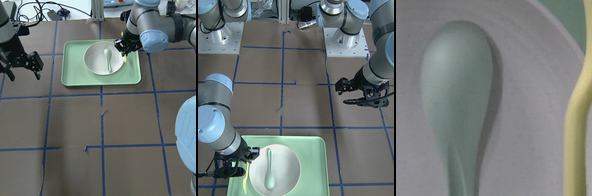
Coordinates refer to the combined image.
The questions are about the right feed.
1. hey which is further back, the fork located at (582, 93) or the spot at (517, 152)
the spot at (517, 152)
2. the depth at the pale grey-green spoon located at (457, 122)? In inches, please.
8.7 inches
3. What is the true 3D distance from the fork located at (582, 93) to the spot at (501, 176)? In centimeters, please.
9.4 centimeters
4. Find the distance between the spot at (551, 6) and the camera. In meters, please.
0.224 meters
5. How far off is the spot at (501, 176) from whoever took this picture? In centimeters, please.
22.9 centimeters
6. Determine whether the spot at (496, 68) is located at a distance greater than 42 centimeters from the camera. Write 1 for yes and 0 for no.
0
